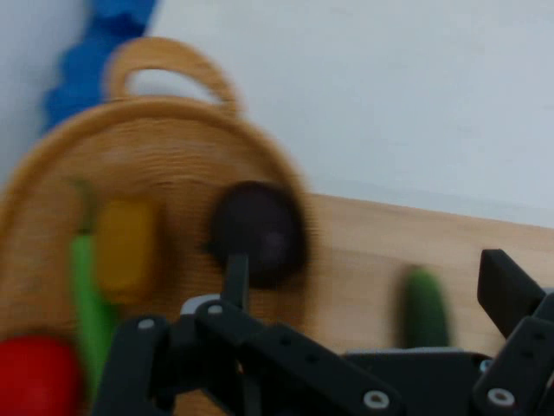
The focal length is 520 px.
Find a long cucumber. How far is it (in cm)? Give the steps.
Position in the image: (426, 307)
Edge pixels: (404, 308), (446, 308)
Span in pixels = 446 - 404 = 42 px
Actual span: about 3.0 cm
Distance = focal length * actual span / span in pixels = 520 * 3.0 / 42 = 37.1 cm
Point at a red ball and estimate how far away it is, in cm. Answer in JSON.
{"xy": [30, 381], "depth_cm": 39.7}
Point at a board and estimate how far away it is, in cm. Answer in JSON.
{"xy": [363, 251], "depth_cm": 43.7}
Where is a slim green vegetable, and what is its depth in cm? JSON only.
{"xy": [87, 295], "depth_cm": 42.4}
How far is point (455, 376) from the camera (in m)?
0.109
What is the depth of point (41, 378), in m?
0.401
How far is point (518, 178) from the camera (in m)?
0.448
